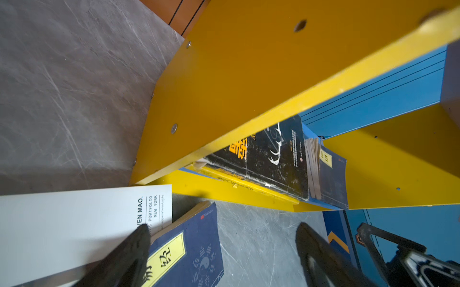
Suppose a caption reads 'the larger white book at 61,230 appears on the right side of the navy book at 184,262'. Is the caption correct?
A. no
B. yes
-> A.
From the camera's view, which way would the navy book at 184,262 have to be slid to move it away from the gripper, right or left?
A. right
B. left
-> B.
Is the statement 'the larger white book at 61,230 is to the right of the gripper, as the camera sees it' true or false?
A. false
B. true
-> A.
